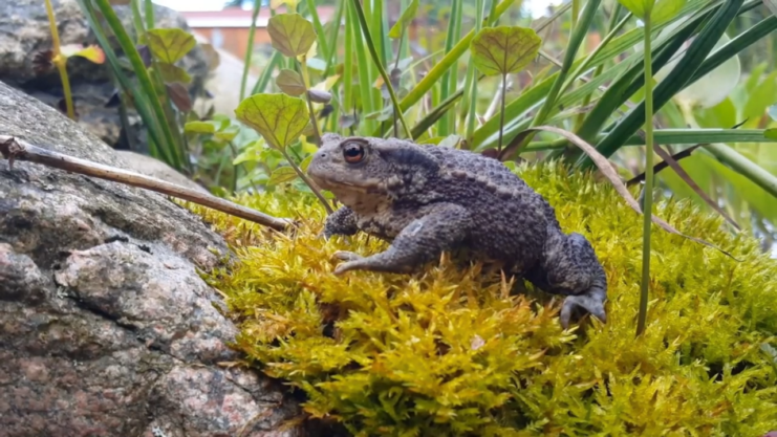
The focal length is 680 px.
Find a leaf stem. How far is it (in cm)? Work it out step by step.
Pixel: (649, 181)
Endpoints: (637, 335), (649, 12)
Apparent span = sqrt((649 - 637)**2 + (335 - 12)**2) = 323 px
Actual span ~ 8.3 cm
Depth = focal length * actual span / apparent span = 680 * 8.3 / 323 = 17.5 cm
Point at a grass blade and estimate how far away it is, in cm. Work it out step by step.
Pixel: (618, 182)
Endpoints: (538, 126), (737, 260)
Apparent span = sqrt((737 - 538)**2 + (260 - 126)**2) = 240 px
Actual span ~ 7.1 cm
Depth = focal length * actual span / apparent span = 680 * 7.1 / 240 = 20.1 cm
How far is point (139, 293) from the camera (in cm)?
17.7
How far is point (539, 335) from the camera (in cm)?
18.0
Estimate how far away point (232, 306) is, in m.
0.19
